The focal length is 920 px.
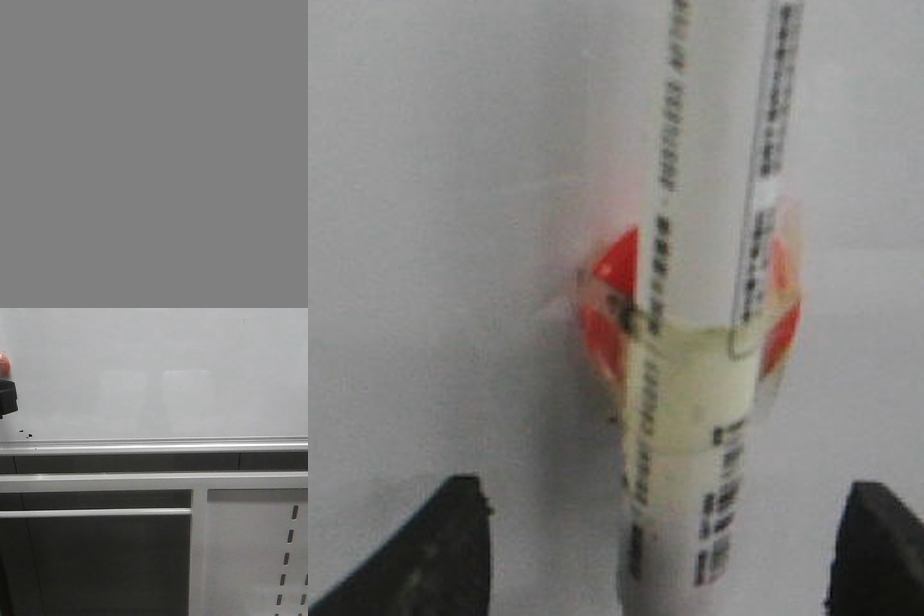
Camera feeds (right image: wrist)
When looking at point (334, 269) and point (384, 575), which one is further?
point (334, 269)

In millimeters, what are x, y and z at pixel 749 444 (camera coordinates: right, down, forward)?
(21, 21, 143)

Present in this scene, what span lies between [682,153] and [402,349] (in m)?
0.05

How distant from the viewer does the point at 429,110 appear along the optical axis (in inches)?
4.39

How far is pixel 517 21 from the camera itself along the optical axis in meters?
0.11

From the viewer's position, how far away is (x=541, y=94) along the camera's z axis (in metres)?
0.11

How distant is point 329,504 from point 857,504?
74mm

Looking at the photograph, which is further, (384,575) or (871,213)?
(871,213)

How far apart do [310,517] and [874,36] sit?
101mm

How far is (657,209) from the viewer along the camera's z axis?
0.10m

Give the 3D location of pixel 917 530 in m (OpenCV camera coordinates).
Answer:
(0.032, 0.024, 0.099)

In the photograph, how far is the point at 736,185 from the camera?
0.308ft

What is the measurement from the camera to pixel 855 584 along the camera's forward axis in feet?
0.34

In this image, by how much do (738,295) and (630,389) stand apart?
0.063 ft

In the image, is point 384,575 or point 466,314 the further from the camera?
point 466,314

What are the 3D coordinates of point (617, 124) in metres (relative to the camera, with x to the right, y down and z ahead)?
(0.000, -0.023, 0.117)

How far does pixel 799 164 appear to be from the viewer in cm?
12.3

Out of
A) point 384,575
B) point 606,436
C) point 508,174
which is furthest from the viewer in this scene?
point 606,436

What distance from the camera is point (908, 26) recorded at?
117 mm

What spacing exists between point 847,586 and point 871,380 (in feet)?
0.14

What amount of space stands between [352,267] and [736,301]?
0.164 feet

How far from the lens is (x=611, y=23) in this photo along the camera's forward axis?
0.11m

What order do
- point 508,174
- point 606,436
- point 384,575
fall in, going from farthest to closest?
point 606,436 → point 508,174 → point 384,575
